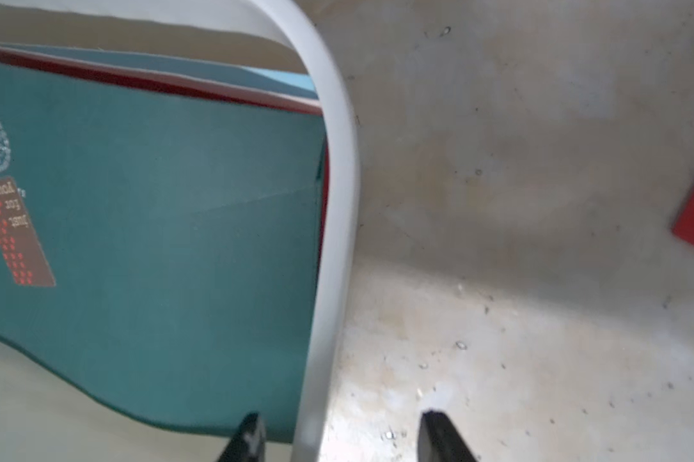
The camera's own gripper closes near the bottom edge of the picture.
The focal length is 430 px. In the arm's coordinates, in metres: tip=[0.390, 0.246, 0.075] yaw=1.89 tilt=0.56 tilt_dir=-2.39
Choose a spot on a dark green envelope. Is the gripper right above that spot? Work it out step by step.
Dark green envelope: pixel (162, 216)
Going straight down, the gripper lands at: (371, 351)
Gap right in the picture ≈ -0.056 m
Gap up in the picture ≈ 0.045 m
Picture right, in the arm's axes = (cos(yaw), sin(yaw)) = (cos(1.89), sin(1.89)) = (-0.314, 0.949)
Picture up, in the arm's axes = (-sin(yaw), cos(yaw)) = (-0.949, -0.314)
Move = gap right × picture right + gap up × picture up = -0.056 × (-0.314, 0.949) + 0.045 × (-0.949, -0.314) = (-0.025, -0.067) m
Goal = tip + move = (0.390, 0.246) + (-0.025, -0.067) = (0.365, 0.179) m
Length of the move = √((-0.025)² + (-0.067)²) = 0.072 m
Lined up (within 0.02 m)? 0.072 ≥ 0.02, so no
